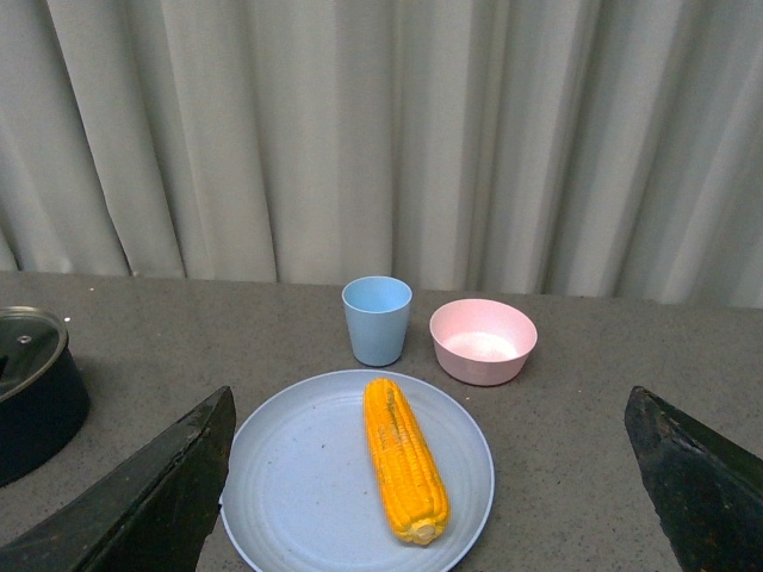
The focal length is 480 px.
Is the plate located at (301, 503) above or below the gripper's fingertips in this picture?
below
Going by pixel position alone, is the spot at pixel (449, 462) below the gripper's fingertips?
yep
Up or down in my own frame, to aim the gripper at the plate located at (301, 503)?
down
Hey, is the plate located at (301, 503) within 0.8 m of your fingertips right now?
yep
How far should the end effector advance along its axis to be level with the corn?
around 0.154 m
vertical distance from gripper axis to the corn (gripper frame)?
0.232 m down
